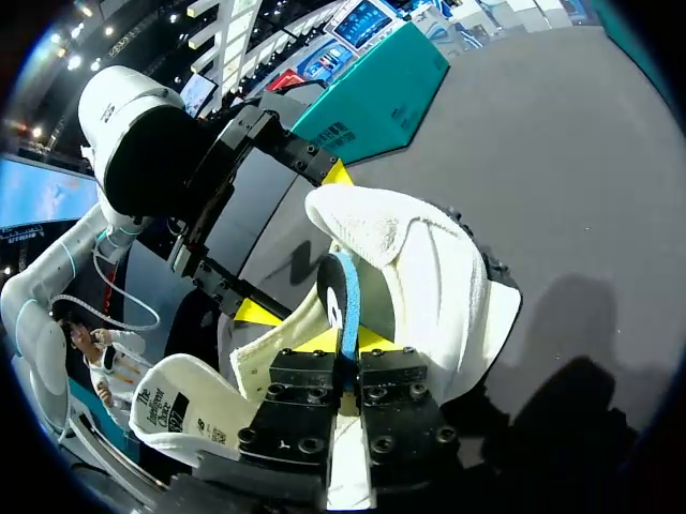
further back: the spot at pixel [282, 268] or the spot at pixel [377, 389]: the spot at pixel [282, 268]
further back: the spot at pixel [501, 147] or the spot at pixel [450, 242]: the spot at pixel [501, 147]
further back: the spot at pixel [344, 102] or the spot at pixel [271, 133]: the spot at pixel [344, 102]
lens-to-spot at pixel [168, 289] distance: 185.3 cm
